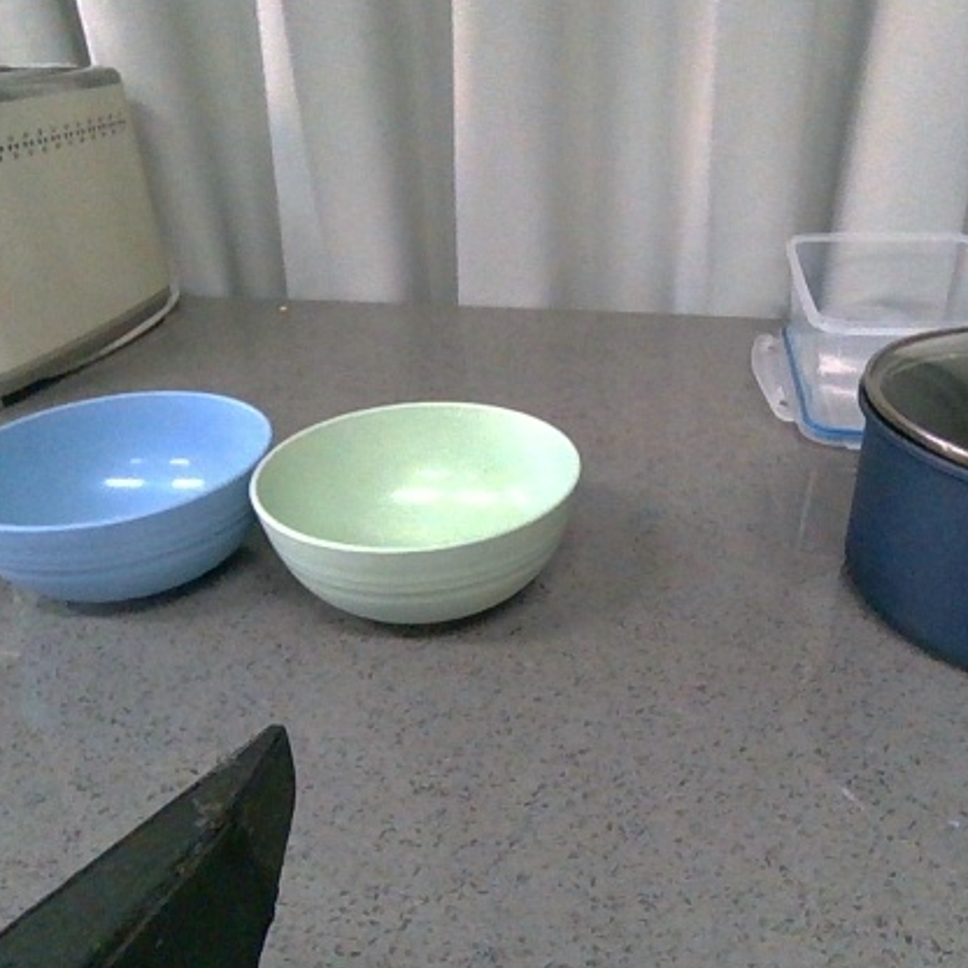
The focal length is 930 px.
Input: Tool tip moves 500 millimeters along its heading. Still short of the green bowl at (417, 510) afterwards?
Output: no
Input: Depth of the blue bowl at (105, 499) from the viewer?
Output: Approximately 438 millimeters.
